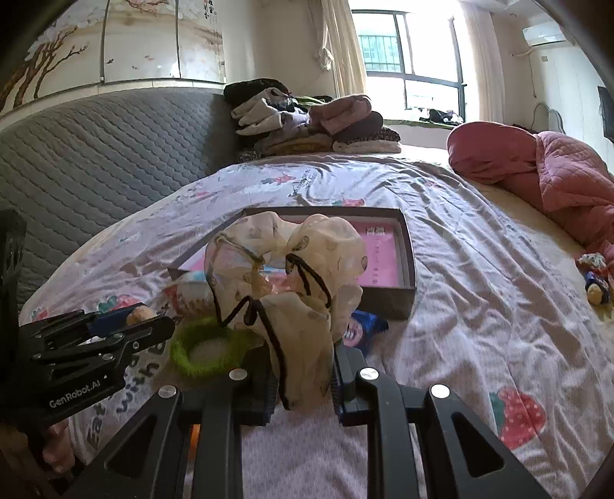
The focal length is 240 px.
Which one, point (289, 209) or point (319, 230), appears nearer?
point (319, 230)

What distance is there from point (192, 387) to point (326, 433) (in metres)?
0.12

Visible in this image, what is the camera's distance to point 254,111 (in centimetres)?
117.8

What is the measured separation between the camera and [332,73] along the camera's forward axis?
2016 mm

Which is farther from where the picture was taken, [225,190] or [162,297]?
[225,190]

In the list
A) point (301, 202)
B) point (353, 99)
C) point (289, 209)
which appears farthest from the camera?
point (353, 99)

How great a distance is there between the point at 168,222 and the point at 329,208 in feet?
1.37

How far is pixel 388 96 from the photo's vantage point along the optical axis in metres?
2.54

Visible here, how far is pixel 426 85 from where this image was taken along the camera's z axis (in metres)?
2.28

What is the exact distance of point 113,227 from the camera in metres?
0.58

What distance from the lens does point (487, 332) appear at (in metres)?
0.18

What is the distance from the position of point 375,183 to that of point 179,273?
530mm

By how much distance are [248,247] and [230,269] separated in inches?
0.53

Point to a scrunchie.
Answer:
(286, 277)

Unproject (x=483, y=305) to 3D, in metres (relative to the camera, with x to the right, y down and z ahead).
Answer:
(0.196, 0.041, 0.202)

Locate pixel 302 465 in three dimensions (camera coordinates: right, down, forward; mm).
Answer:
(-2, 129, 114)

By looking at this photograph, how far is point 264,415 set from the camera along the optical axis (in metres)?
0.07

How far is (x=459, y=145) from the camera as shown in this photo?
2.151 ft
